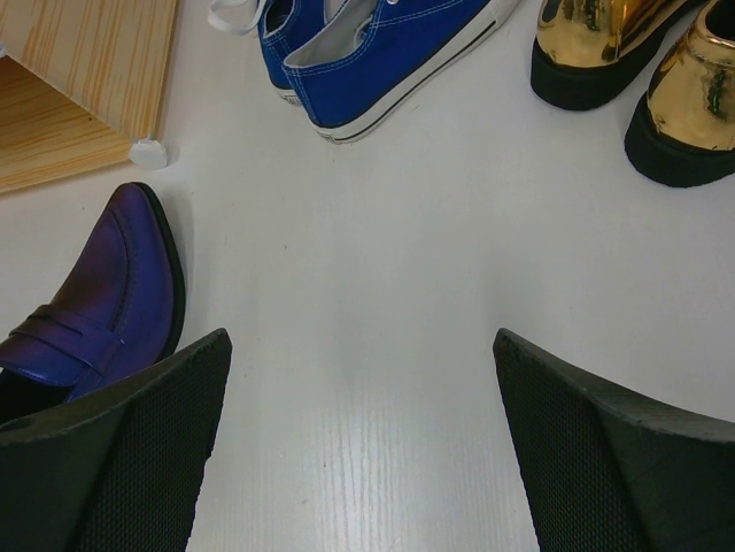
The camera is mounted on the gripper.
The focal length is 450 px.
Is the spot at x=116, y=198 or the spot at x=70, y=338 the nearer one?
the spot at x=70, y=338

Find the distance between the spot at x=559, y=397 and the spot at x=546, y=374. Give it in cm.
0.8 cm

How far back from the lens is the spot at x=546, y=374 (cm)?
10.5 cm

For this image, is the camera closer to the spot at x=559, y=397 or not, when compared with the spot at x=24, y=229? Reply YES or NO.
YES

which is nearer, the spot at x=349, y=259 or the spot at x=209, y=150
the spot at x=349, y=259

